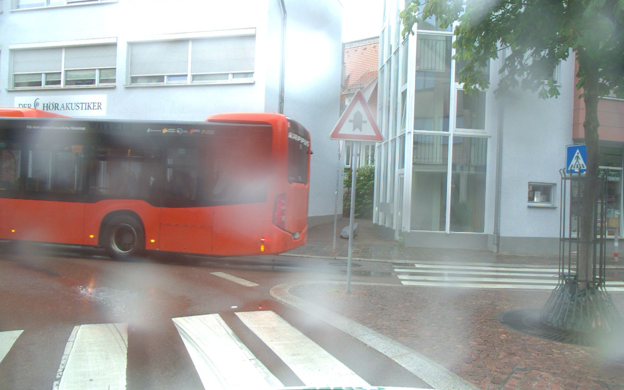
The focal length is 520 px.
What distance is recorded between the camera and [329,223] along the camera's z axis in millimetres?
22372

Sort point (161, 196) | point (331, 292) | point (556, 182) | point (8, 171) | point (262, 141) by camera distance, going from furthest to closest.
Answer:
point (556, 182)
point (8, 171)
point (161, 196)
point (262, 141)
point (331, 292)

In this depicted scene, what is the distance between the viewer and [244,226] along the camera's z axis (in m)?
10.3

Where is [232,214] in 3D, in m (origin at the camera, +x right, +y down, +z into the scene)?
(-1.68, 0.43, 10.34)

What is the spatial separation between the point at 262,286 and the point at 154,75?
35.8 feet

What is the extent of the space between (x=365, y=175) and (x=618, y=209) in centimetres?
1197

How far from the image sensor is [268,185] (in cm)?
1044

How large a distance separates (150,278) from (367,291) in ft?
12.3

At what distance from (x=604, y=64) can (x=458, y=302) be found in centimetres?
346

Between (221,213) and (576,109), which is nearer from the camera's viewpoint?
(221,213)

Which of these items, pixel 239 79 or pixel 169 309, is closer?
pixel 169 309

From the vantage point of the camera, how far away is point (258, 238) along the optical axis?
1024 centimetres

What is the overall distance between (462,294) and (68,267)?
791 cm

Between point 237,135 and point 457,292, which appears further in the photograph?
point 237,135

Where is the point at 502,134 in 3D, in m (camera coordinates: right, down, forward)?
(5.55, -1.64, 15.65)

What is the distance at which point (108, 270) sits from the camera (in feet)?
33.2

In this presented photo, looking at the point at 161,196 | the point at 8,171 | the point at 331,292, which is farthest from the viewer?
the point at 8,171

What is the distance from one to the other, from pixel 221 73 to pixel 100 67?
15.3 feet

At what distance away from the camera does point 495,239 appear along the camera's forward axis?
630 inches

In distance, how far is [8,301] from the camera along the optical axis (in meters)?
11.2

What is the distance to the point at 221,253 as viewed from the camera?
34.1 feet

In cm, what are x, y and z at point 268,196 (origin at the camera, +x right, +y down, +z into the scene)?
(-94, 8, 1020)

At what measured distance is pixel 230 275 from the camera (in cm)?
972
